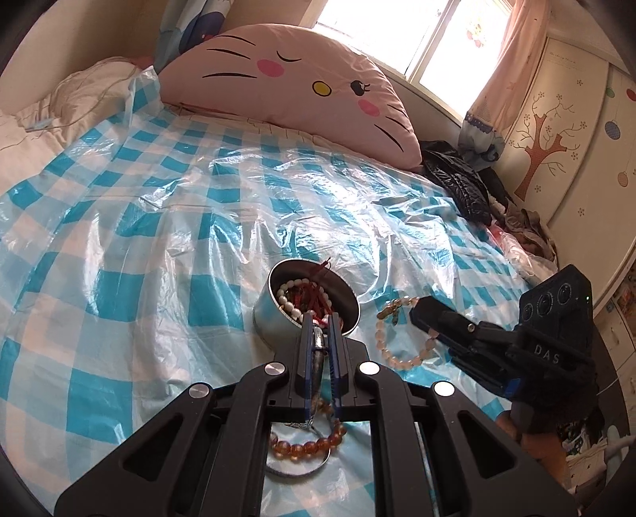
| camera depth of the point at x=288, y=313 | 23.6 cm |
| farther one between the point at x=364, y=84 and the point at x=505, y=315 | the point at x=364, y=84 |
| the point at x=223, y=199 depth from viewpoint | 36.8 cm |
| distance from camera to the point at x=395, y=402 | 6.1 cm |
| the point at x=132, y=115 / the point at x=395, y=402 distance | 70.8 cm |
| distance camera to the point at x=132, y=115 | 39.9 cm |
| point-to-point distance the point at x=444, y=206–the point at x=505, y=315 | 44.4 cm |
